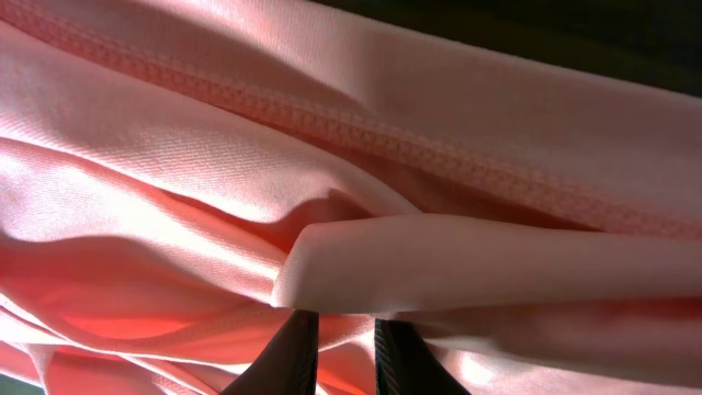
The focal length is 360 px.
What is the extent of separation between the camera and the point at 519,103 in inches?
2.57

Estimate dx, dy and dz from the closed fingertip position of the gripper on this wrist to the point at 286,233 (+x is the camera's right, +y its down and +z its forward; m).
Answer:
(-0.014, -0.026, -0.012)

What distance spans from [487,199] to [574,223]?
0.057 ft

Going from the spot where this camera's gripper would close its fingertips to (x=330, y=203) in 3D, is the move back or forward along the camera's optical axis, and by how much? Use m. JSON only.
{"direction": "back", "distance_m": 0.019}

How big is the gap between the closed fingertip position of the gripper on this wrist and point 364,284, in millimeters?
25

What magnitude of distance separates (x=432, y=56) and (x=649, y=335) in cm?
7.5

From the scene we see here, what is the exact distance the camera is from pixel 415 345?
0.223 feet

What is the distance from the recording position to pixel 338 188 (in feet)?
0.239

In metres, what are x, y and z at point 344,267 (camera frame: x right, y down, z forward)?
(-0.001, 0.015, 0.076)

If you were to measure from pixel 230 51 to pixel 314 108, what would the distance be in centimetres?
2.0

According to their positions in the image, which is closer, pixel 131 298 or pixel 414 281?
pixel 414 281

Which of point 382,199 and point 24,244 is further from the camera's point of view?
point 24,244

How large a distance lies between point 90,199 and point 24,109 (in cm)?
2.5

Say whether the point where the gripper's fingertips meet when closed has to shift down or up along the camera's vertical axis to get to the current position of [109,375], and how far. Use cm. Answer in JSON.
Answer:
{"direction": "down", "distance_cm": 4.1}

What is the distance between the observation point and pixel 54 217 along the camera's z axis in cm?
9.2

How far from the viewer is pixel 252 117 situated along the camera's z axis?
0.073 metres

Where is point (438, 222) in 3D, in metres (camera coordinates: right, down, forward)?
(0.019, 0.005, 0.073)

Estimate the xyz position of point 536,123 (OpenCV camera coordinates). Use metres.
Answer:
(0.035, -0.013, 0.066)

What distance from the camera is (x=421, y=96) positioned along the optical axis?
0.068m

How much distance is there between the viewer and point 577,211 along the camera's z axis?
68 mm

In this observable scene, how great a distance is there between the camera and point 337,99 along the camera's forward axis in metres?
0.069

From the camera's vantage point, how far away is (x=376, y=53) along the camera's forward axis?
0.065 meters

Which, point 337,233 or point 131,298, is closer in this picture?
point 337,233
